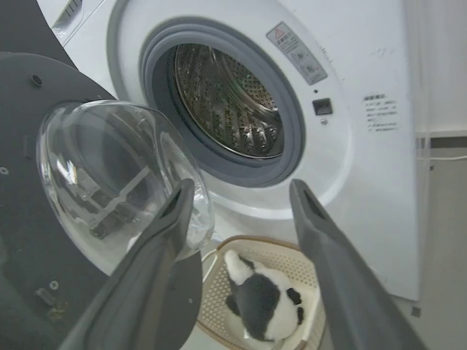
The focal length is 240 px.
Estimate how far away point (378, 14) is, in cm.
19.4
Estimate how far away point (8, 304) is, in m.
0.16
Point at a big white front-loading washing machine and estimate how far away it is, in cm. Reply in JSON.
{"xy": [282, 80], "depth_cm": 30.8}
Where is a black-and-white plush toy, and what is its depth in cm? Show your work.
Location: (263, 300)
Edge pixels: (227, 251), (290, 334)
Size in the image = sqrt((290 - 227)^2 + (334 - 251)^2) = 104 px
Real size: about 23.3 cm
Distance = focal length * real size / size in the image = 240 * 23.3 / 104 = 53.8 cm
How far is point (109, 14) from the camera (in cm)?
36.9
